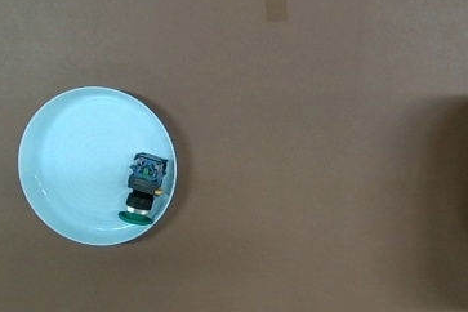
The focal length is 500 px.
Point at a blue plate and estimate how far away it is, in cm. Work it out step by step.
Pixel: (83, 139)
Edges: (18, 165), (175, 165)
Apparent span = 175 - 18 = 157 px
True span: about 18.2 cm
Depth = focal length * true span / apparent span = 500 * 18.2 / 157 = 58.0 cm
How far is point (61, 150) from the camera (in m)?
0.585
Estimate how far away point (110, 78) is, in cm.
57.7
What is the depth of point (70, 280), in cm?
60.8
